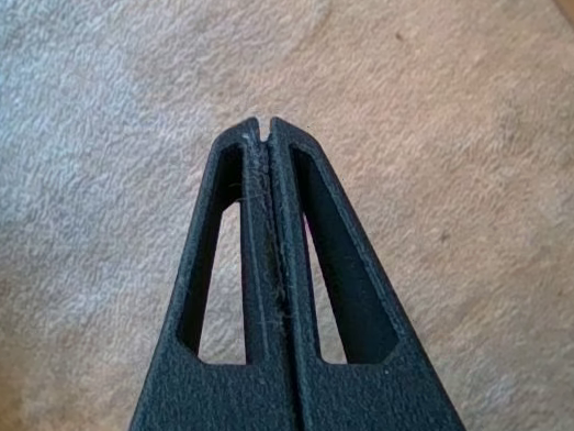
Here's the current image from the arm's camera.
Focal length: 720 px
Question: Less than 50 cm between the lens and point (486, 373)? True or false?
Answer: false

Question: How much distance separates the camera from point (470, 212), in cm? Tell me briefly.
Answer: The depth of point (470, 212) is 68.6 cm.

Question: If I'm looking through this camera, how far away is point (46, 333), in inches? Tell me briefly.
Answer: The range from the camera to point (46, 333) is 24.7 in.

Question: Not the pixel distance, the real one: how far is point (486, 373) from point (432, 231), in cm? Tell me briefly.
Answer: Going straight from point (486, 373) to point (432, 231) covers 13.6 cm.

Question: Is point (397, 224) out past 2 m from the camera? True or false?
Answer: false

